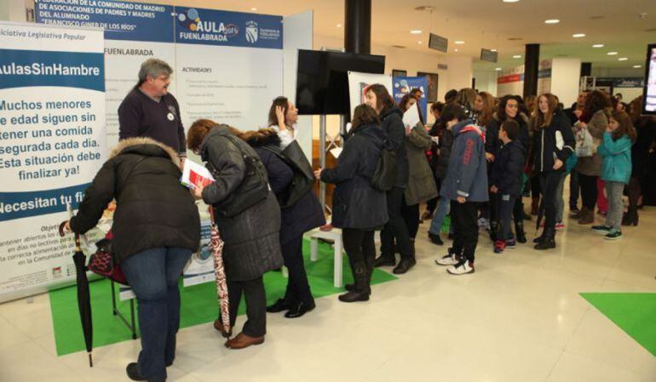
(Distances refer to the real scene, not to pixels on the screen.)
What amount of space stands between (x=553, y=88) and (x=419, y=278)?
12875 millimetres

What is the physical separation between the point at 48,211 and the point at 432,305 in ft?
9.14

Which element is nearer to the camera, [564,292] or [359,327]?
[359,327]

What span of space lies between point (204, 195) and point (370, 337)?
4.49 ft

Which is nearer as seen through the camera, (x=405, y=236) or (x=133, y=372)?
(x=133, y=372)

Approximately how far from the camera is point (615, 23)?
9828 mm

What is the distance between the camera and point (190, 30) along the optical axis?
473cm

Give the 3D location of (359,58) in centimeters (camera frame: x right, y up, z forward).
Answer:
(30, 126, 495)

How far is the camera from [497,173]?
16.3 ft

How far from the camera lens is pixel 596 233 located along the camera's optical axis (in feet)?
18.9

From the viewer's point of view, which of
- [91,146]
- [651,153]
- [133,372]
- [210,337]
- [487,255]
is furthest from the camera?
[651,153]

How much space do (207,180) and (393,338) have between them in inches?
58.6

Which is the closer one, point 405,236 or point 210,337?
point 210,337

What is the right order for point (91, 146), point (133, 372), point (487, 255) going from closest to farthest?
point (133, 372) < point (91, 146) < point (487, 255)

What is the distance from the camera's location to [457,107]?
4.25m

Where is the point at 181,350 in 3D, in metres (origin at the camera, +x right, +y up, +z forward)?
(-0.85, -0.92, 3.01)

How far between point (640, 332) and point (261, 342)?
239 cm

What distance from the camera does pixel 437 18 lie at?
933 cm

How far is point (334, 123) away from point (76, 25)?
907 cm

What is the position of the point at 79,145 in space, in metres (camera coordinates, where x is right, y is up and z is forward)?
(-1.78, 0.32, 3.74)

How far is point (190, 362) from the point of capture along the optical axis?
2877mm

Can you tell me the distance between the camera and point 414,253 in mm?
4527

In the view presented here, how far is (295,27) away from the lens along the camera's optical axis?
17.3 ft
